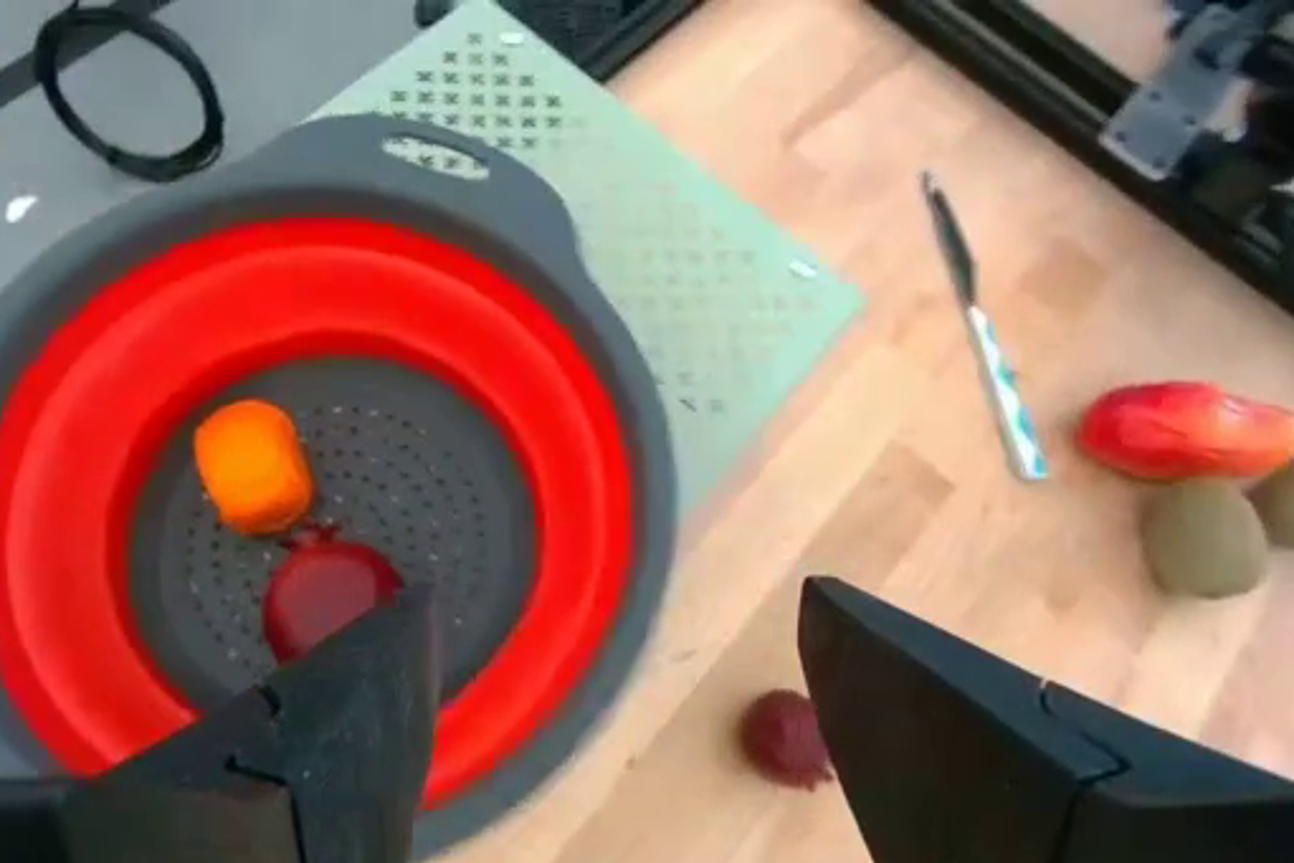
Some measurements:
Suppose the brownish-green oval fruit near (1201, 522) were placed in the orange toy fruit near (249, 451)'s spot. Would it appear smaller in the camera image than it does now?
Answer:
No.
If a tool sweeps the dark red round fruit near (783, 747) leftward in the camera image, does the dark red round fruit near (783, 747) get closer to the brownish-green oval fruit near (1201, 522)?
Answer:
No.
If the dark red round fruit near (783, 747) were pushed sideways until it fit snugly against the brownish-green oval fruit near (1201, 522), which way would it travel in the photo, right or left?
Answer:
Right.
